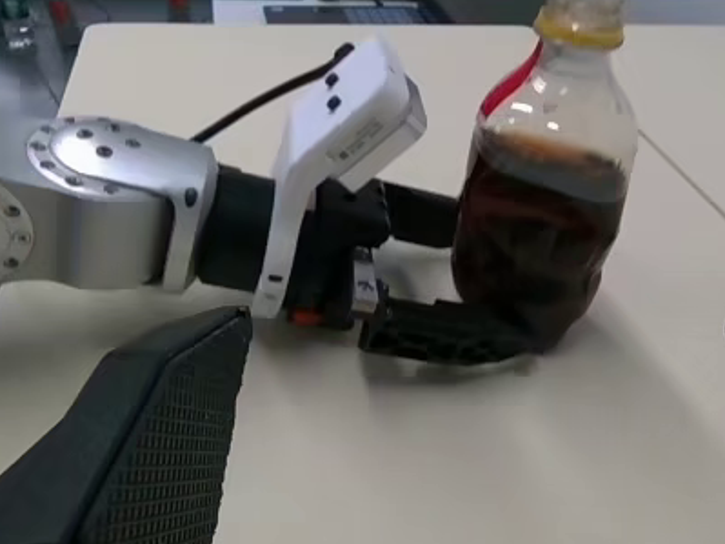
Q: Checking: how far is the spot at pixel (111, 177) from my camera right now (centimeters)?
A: 26.4 centimeters.
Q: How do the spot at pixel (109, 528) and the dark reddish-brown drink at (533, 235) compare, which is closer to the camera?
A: The spot at pixel (109, 528).
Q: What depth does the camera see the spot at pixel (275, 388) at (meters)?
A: 0.300 meters.
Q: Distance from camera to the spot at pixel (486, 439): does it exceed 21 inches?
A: Nope.
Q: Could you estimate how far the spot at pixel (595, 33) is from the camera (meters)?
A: 0.251 meters.
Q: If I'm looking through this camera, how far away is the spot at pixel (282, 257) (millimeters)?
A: 281 millimeters.
